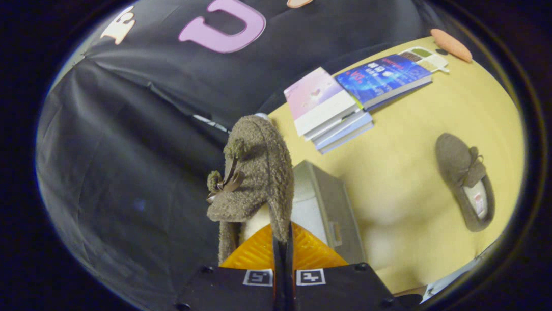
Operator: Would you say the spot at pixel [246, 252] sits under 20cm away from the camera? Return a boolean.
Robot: True
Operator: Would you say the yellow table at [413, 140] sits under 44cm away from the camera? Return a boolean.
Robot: True
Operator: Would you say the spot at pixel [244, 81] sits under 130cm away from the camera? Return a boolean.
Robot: True
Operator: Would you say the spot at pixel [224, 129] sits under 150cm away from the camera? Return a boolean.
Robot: True
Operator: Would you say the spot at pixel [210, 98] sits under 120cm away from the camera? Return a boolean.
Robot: True
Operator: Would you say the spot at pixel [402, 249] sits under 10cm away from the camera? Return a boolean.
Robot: False
